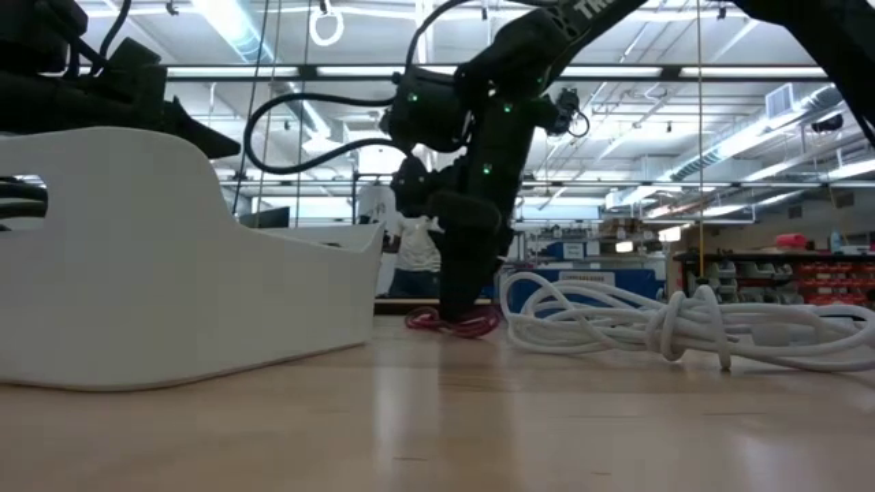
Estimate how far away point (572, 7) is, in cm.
41.2
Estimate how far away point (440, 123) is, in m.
0.41
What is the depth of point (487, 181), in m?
0.39
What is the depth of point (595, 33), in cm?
42.8
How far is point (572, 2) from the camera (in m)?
0.41
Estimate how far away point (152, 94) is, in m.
0.38
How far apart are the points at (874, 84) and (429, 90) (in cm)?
38.3
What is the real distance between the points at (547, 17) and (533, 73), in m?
0.05
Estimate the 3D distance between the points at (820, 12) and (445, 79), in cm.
33.3
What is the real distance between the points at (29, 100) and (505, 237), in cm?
44.7
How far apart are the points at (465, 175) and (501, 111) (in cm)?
6.5
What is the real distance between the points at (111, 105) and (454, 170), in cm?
32.8
